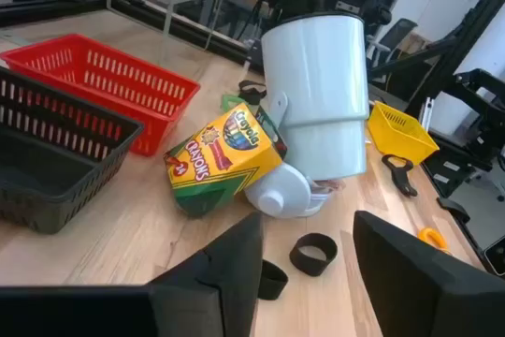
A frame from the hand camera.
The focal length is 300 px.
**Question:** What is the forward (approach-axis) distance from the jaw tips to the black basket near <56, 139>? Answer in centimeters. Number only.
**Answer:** 17.6

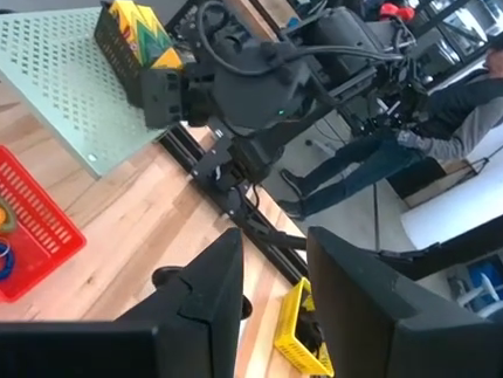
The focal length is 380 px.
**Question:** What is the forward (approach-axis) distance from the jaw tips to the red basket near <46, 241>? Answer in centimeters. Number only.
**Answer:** 30.5

